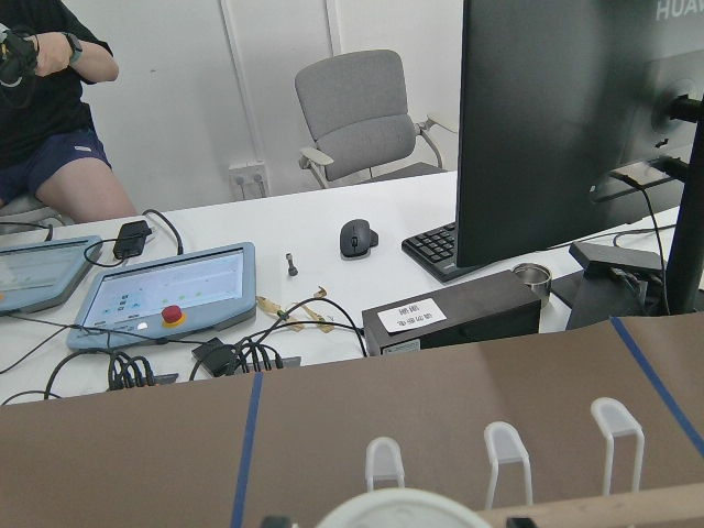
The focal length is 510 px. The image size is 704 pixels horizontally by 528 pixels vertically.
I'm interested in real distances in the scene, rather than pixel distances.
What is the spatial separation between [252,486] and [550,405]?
0.286m

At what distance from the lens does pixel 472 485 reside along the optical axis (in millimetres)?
426

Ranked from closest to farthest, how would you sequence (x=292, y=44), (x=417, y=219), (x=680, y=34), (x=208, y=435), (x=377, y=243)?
(x=208, y=435) → (x=680, y=34) → (x=377, y=243) → (x=417, y=219) → (x=292, y=44)

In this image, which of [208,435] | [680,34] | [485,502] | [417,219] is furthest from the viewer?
[417,219]

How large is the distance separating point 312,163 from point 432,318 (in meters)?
1.294

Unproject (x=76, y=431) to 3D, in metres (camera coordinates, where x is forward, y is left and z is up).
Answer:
(0.530, 0.289, -0.177)

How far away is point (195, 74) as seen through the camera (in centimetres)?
220.7

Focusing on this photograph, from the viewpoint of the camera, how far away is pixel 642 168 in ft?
2.077

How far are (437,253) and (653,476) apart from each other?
0.515 meters

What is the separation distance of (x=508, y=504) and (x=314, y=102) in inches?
67.41

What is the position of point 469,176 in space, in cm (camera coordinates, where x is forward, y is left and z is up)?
(56.0, -12.7, 9.4)

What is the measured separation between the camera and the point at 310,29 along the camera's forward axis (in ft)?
7.123

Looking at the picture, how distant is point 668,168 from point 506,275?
0.793 ft

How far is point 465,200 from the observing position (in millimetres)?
576

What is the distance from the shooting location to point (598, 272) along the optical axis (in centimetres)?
73.7

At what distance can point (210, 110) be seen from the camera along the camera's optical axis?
7.525ft

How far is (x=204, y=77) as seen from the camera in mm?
2217

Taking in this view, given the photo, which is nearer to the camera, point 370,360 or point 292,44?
point 370,360

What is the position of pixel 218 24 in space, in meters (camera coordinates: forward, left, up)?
(2.115, 0.562, 0.989)

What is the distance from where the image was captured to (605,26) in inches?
20.19

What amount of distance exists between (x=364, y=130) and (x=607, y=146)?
57.79 inches

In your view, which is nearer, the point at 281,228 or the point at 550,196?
the point at 550,196

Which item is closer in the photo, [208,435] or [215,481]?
[215,481]
